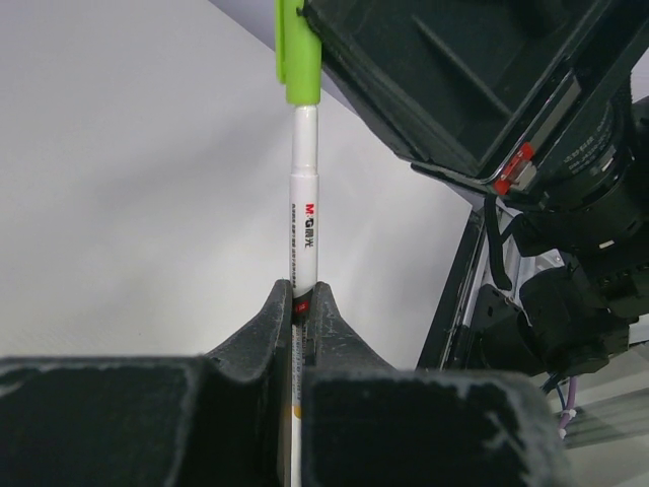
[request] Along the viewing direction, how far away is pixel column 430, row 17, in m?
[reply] Somewhere near 0.12 meters.
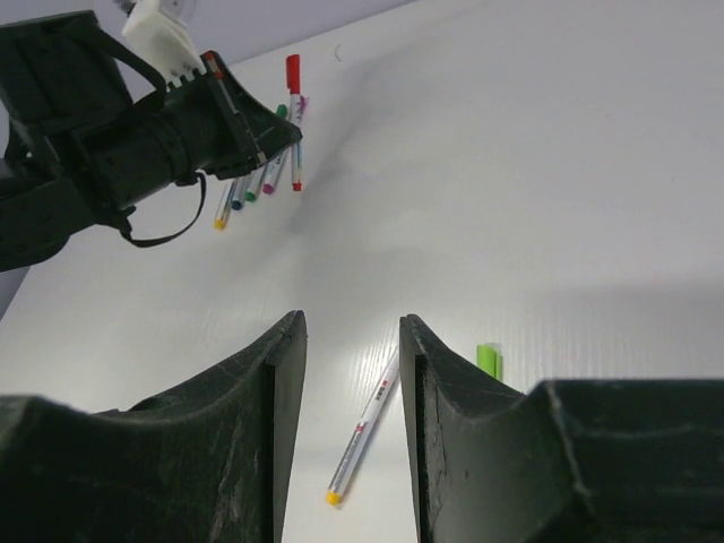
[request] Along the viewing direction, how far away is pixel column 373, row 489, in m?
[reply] Somewhere near 0.30 meters.
